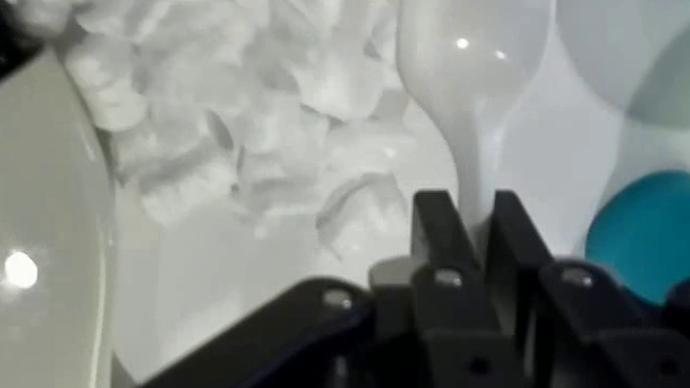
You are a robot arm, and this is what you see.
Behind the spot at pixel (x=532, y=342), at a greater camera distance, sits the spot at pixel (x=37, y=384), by 101 millimeters.
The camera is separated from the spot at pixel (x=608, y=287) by 128 millimeters.
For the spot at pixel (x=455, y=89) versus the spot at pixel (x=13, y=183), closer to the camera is the spot at pixel (x=455, y=89).
